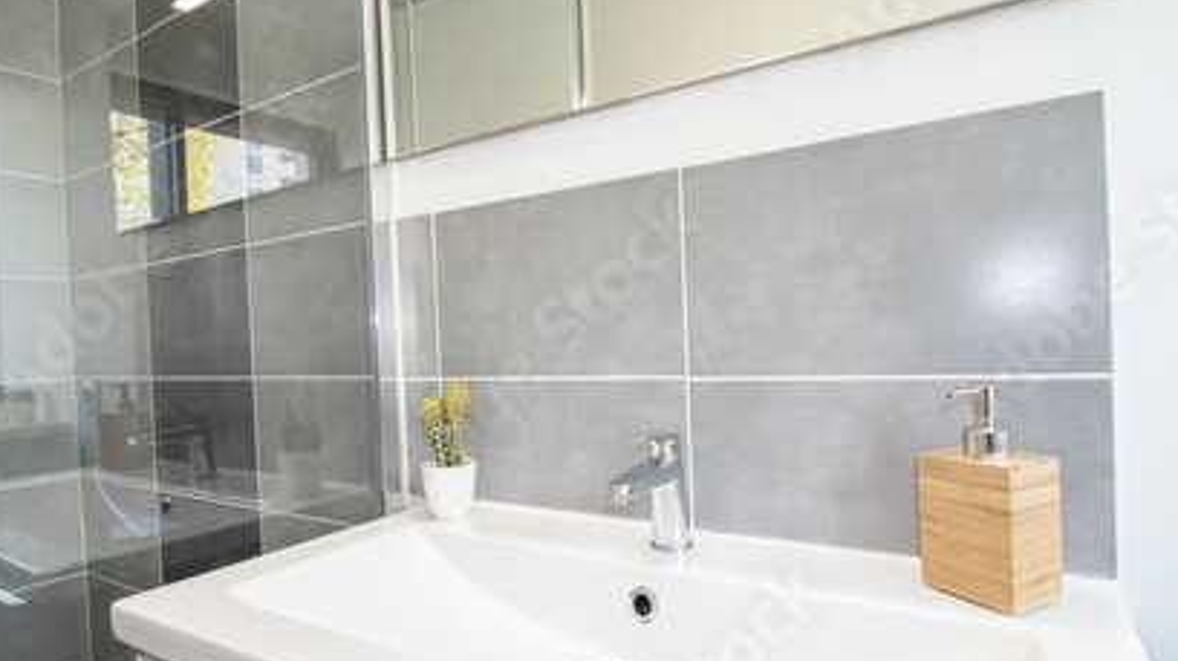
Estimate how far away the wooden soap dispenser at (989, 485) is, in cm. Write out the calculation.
Edge pixels: (984, 383), (993, 611)
True span ≈ 21.1 cm
Apparent span = sqrt((993 - 984)^2 + (611 - 383)^2) = 228 px
Focal length ≈ 670 px
Depth = focal length * true span / apparent span = 670 * 21.1 / 228 = 62.0 cm
